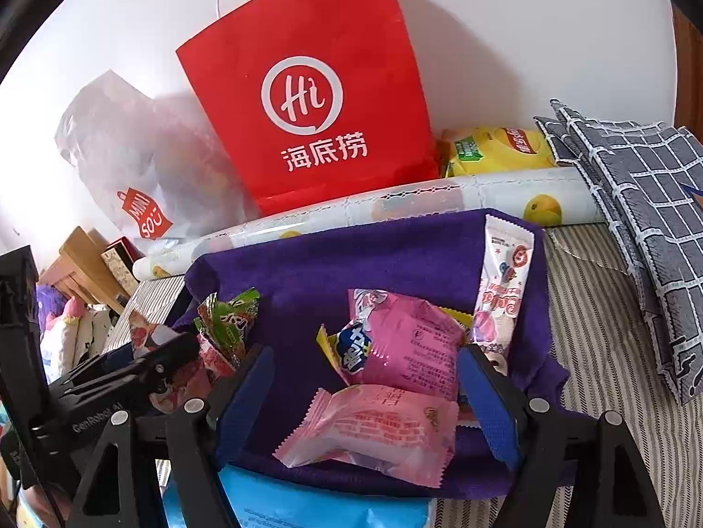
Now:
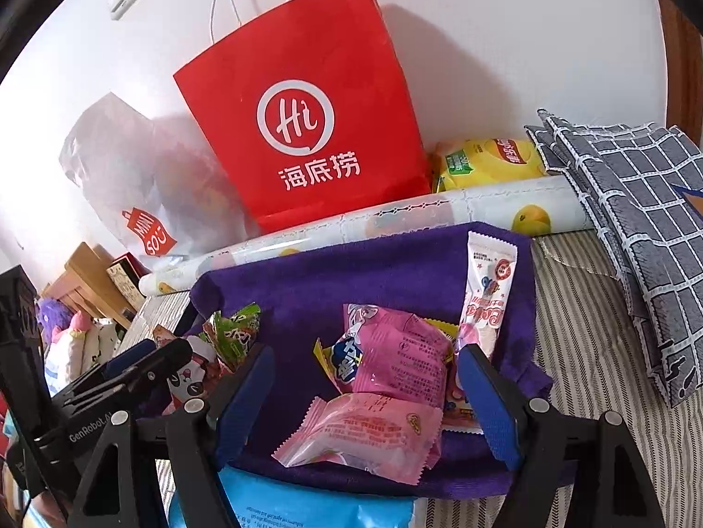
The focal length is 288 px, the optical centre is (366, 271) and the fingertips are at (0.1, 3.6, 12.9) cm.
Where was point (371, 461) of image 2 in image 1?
[384, 460]
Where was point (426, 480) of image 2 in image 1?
[444, 481]
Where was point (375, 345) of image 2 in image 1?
[386, 332]
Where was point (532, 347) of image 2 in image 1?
[548, 339]
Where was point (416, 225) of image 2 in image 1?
[425, 210]
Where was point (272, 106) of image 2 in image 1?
[278, 83]
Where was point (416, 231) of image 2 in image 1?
[425, 215]
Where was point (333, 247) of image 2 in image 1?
[336, 230]
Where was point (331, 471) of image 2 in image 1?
[336, 470]
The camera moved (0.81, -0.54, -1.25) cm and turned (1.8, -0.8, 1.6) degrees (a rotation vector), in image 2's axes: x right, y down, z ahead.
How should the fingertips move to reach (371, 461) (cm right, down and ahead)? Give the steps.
Match in image 1: (384, 460)
Lens distortion: too large to triangulate
Depth by eye ≈ 10.5 cm
Right of the camera ≈ 0.2 cm
Down from the camera ≈ 8.2 cm
Offset = (right, down, depth) - fingertips = (0.2, 8.2, 10.5) - (0.1, 3.6, 12.9) = (0.1, 4.6, -2.4) cm
Between the fingers? no
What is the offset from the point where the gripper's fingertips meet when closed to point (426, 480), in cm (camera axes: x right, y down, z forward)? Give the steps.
Match in image 1: (444, 481)
Lens distortion: too large to triangulate
Depth by eye ≈ 11.5 cm
Right of the camera ≈ 3.1 cm
Down from the camera ≈ 10.6 cm
Offset = (right, down, depth) - fingertips = (3.1, 10.6, 11.5) - (0.1, 3.6, 12.9) = (3.0, 7.0, -1.4) cm
Between the fingers? no
